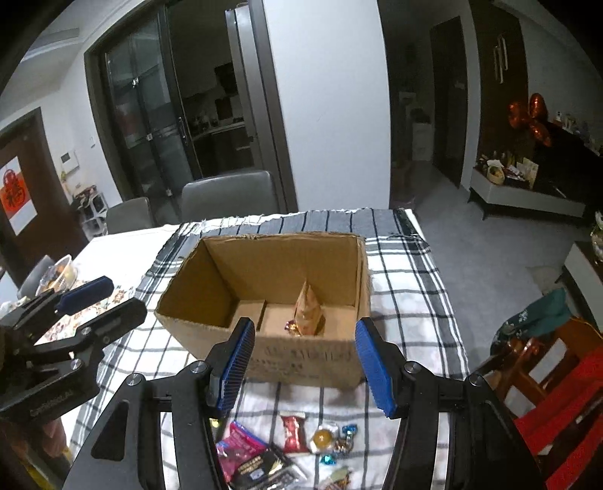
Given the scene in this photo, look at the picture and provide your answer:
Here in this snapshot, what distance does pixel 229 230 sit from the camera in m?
0.627

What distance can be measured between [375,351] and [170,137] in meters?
1.839

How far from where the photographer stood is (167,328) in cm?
23.0

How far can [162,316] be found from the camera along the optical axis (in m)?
0.215

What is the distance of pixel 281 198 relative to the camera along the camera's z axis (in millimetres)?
1476

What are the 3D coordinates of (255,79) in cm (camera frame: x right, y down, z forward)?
(-29.8, -108.2, 106.1)

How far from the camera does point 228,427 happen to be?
0.246 m

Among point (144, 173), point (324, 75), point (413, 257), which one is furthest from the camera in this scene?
point (144, 173)

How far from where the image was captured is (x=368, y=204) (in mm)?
1424

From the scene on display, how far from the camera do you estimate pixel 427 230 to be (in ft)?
5.464

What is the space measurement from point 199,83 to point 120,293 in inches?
143.43

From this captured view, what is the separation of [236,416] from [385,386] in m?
0.285

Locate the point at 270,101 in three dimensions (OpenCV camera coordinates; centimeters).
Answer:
(-18.9, -86.9, 105.7)

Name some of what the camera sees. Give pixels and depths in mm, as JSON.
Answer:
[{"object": "red candy", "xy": [292, 433], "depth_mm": 223}, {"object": "yellow candy", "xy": [322, 437], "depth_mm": 219}]

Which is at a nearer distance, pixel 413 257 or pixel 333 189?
pixel 413 257

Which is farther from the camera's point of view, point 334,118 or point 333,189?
point 333,189

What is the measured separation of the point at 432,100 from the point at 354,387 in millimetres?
3596

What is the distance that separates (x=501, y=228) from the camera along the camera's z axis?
155.7 centimetres
